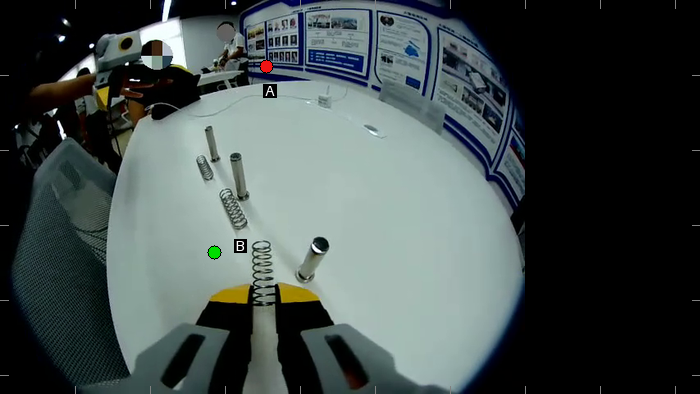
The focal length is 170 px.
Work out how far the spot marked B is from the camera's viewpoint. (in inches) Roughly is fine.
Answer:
The range from the camera to the spot marked B is 6 in.
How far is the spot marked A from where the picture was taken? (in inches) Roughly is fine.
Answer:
The spot marked A is at a depth of 115 in.
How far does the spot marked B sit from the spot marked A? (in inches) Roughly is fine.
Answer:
The 3D distance between the spot marked A and the spot marked B comes to 162 in.
